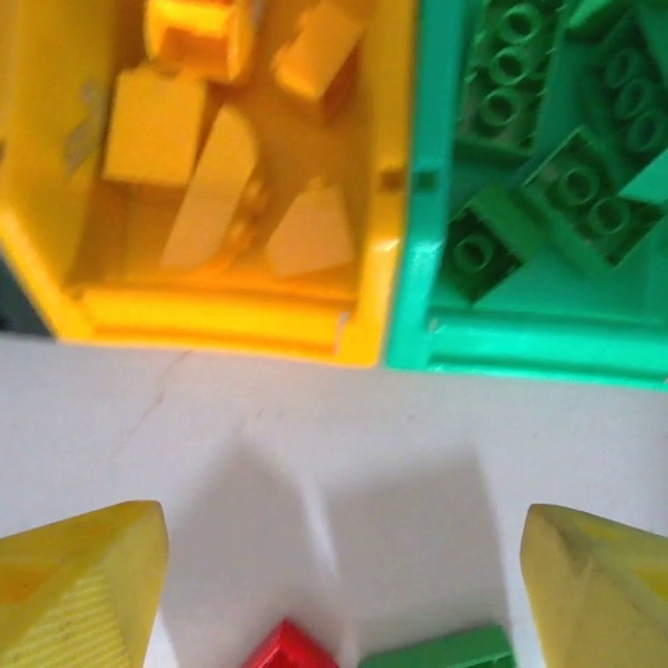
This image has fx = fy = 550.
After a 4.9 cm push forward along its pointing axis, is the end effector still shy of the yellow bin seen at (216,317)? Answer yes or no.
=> yes
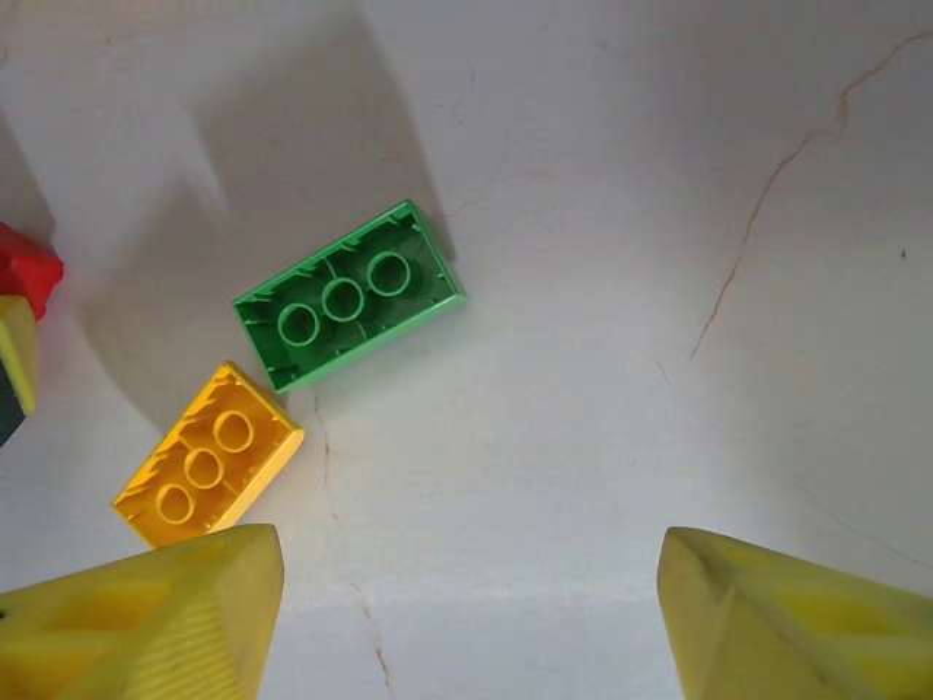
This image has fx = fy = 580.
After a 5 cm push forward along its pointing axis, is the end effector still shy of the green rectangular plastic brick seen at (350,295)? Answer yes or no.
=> yes
